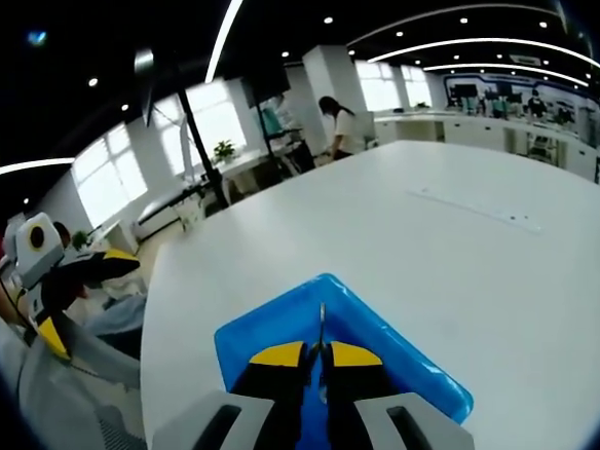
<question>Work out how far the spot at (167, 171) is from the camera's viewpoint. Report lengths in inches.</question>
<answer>Depth: 139.5 inches.</answer>
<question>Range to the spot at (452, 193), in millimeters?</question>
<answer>362 millimeters.</answer>
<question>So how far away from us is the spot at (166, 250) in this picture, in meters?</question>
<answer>Depth: 0.539 meters.</answer>
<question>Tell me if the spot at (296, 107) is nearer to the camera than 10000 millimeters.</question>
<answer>Yes</answer>
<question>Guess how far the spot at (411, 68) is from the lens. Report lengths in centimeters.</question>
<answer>The depth is 448.2 centimeters.</answer>
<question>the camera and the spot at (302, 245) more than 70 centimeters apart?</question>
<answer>No</answer>
